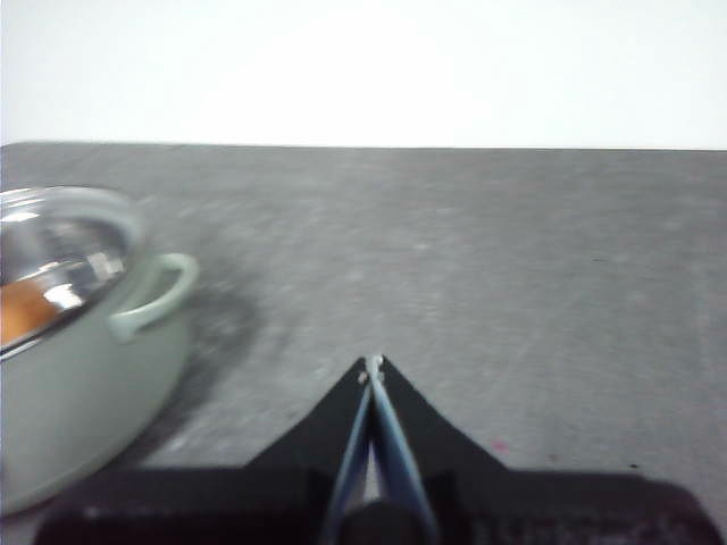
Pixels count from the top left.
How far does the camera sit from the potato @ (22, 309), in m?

The camera is 0.373 metres from the potato @ (22, 309).

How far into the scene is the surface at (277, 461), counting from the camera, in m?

Close to 0.079 metres.

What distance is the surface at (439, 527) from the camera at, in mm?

About 65 millimetres from the camera.

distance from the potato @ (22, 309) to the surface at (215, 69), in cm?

My estimate is 56.2 centimetres.

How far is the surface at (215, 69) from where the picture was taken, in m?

0.816 metres from the camera.

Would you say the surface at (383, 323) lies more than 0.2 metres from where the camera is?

yes

